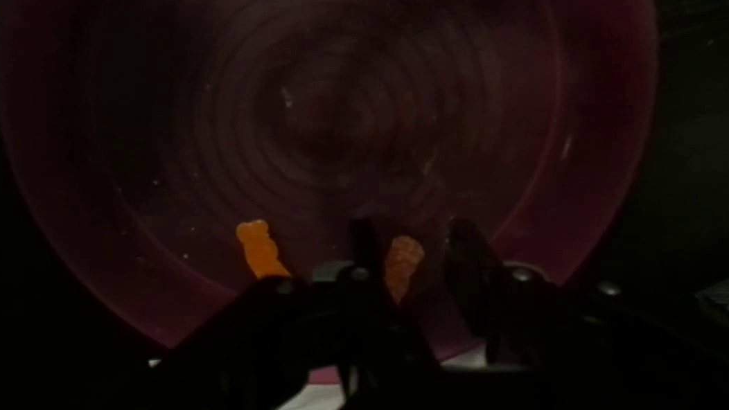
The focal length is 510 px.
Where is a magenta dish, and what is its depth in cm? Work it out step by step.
Location: (610, 95)
Endpoints: (7, 154), (642, 154)
Apparent span = 642 - 7 = 635 px
Physical span ≈ 20.2 cm
Depth = focal length · physical span / apparent span = 510 · 20.2 / 635 = 16.2 cm
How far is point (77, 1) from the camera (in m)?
0.15
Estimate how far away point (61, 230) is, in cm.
16.6
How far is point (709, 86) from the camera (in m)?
0.17
